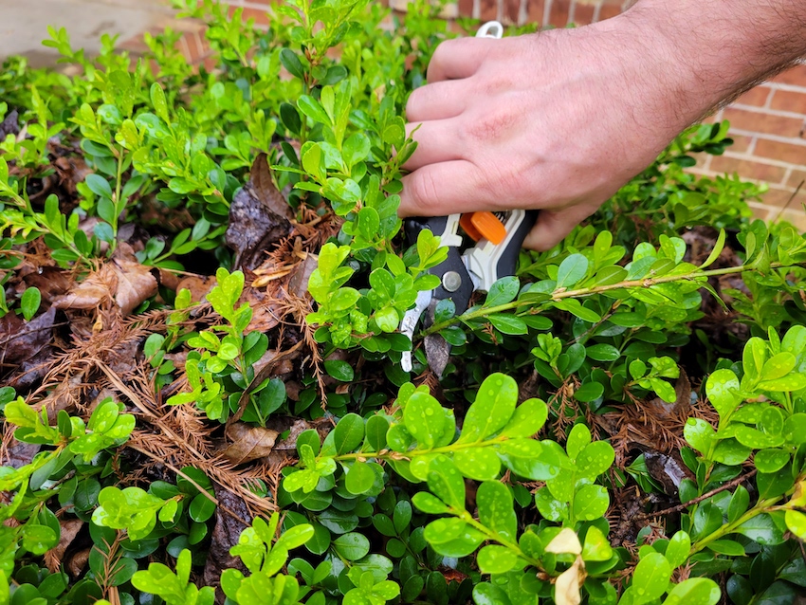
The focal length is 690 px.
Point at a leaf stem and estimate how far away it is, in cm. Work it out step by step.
Location: (600, 288)
Edge pixels: (424, 331), (799, 263)
Apparent size = √((799 − 424)² + (331 − 263)²) = 381 px
True size ≈ 15.8 cm
Depth = focal length × true size / apparent size = 690 × 15.8 / 381 = 28.6 cm
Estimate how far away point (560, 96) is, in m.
0.38
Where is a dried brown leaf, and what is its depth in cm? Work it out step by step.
Location: (257, 218)
Edge pixels: (247, 268), (265, 155)
Apparent size = √((265 − 247)² + (268 − 155)²) = 114 px
True size ≈ 5.5 cm
Depth = focal length × true size / apparent size = 690 × 5.5 / 114 = 33.3 cm
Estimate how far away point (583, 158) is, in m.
0.37
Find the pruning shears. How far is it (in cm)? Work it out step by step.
Location: (466, 260)
Edge pixels: (431, 368), (503, 27)
Apparent size = √((503 − 431)² + (368 − 27)²) = 349 px
True size ≈ 18.4 cm
Depth = focal length × true size / apparent size = 690 × 18.4 / 349 = 36.4 cm
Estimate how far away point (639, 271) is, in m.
0.28
